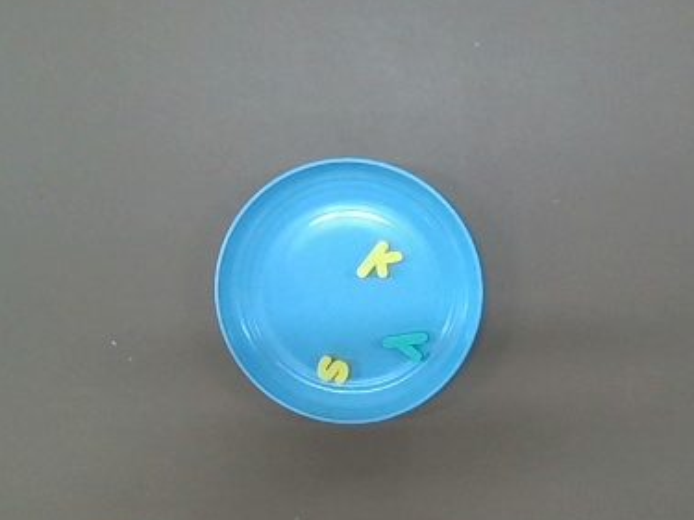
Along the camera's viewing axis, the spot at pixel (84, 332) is 0.57 m out.
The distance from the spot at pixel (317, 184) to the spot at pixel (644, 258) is 0.25 m.
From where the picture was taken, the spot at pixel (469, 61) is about 0.53 m away.
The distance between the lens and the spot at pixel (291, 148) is 0.54 m.
